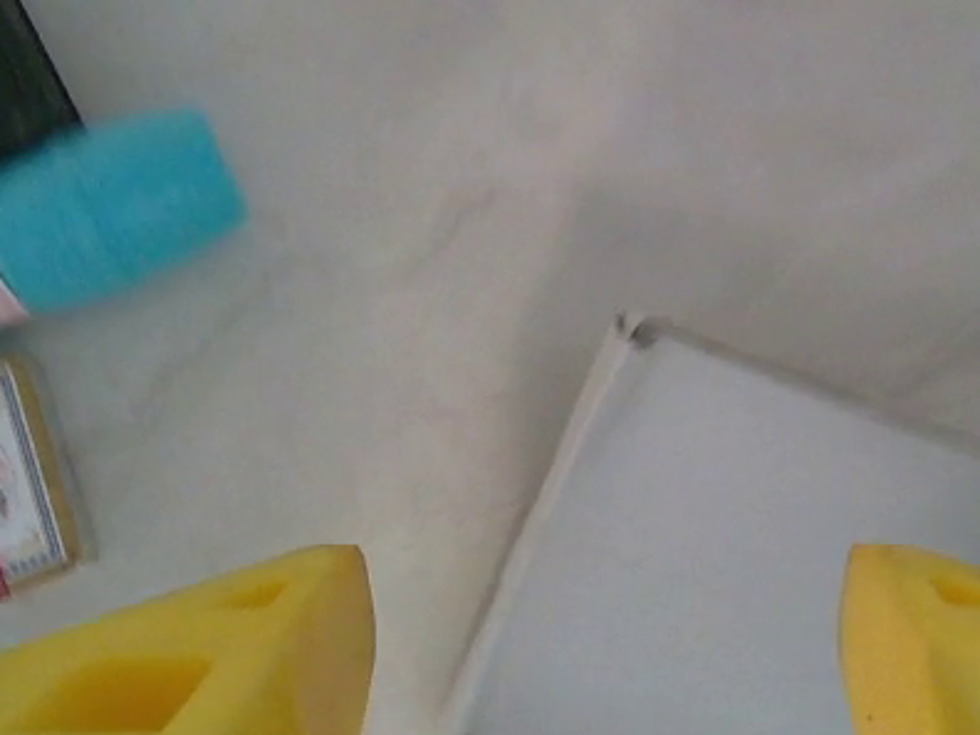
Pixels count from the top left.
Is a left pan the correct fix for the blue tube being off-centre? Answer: yes
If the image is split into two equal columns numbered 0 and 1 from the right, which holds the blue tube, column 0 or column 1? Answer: column 1
